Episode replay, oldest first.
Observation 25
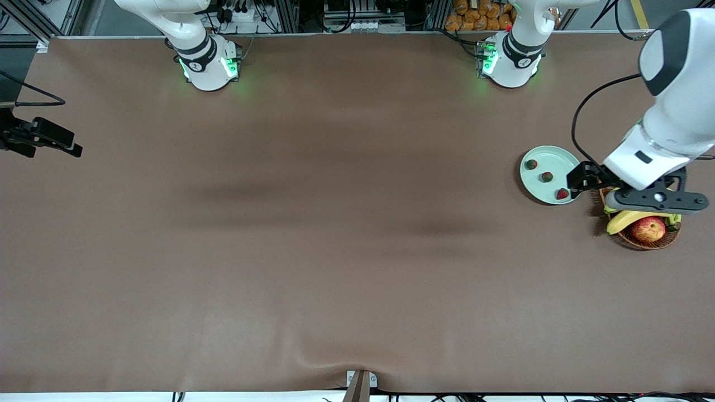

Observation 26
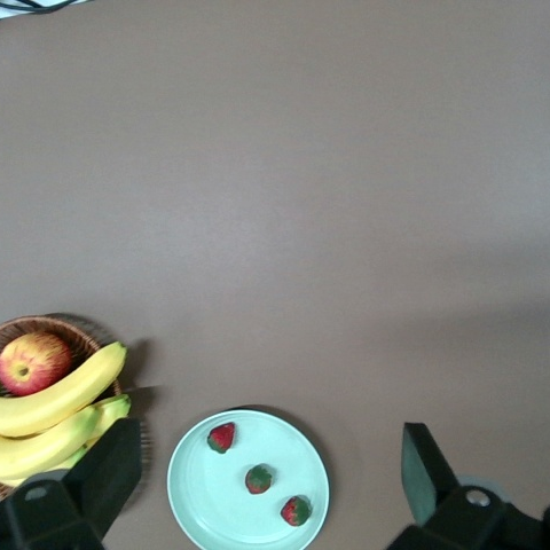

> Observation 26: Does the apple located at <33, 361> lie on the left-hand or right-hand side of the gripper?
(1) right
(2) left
(2) left
